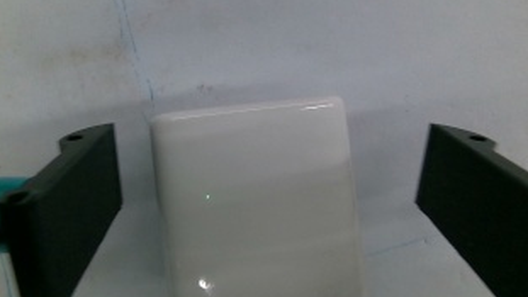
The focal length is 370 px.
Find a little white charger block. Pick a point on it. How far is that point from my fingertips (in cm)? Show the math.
Where the fingertips would meet: pixel (267, 163), depth ≈ 11.4 cm
Little white charger block: pixel (255, 173), depth ≈ 8.2 cm
Ahead = object depth - fingertip depth = 8.2 - 11.4 = -3.2 cm
Right of the fingertips ≈ -0.5 cm
Down from the fingertips ≈ 0.0 cm
Distance = sqrt(ahead^2 + right^2 + down^2) = sqrt((-3.2)^2 + (-0.5)^2 + 0.0^2) = 3.2 cm
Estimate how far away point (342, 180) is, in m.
0.083
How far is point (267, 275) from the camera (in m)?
0.081
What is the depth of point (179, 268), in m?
0.081
